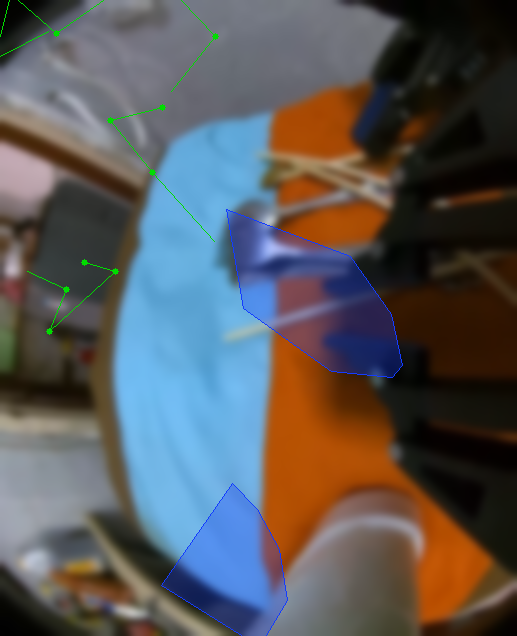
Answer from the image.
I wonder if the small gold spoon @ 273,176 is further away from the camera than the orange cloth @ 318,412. yes
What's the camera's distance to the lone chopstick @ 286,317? 136 millimetres
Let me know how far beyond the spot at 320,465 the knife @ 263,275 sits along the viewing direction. 45 millimetres
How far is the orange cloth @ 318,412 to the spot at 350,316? 52 millimetres
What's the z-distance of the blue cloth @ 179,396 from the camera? 153 millimetres
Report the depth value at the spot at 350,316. 121 millimetres
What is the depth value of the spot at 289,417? 123 millimetres
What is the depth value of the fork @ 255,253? 150 millimetres
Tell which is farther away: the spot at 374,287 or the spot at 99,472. the spot at 99,472
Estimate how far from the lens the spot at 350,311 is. 121 millimetres
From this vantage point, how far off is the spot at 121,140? 480 millimetres
